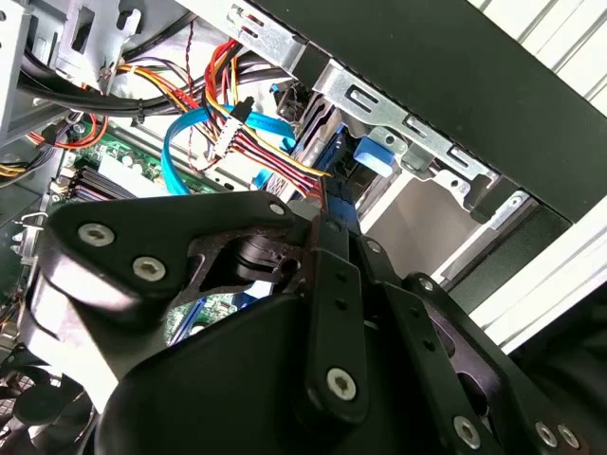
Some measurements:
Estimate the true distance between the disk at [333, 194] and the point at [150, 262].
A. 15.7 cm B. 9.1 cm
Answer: B
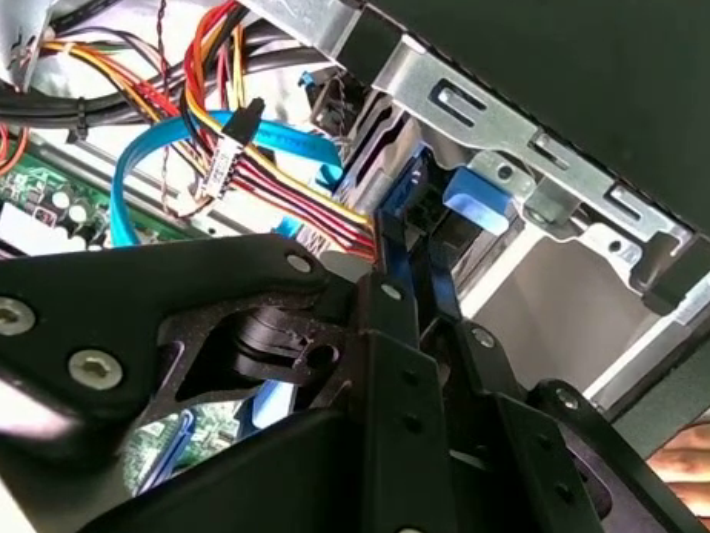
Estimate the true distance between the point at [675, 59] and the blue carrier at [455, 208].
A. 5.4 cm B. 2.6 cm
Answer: A
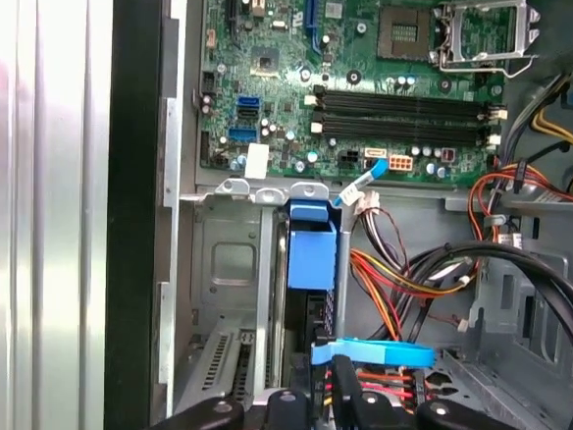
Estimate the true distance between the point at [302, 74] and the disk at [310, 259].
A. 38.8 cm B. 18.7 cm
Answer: B
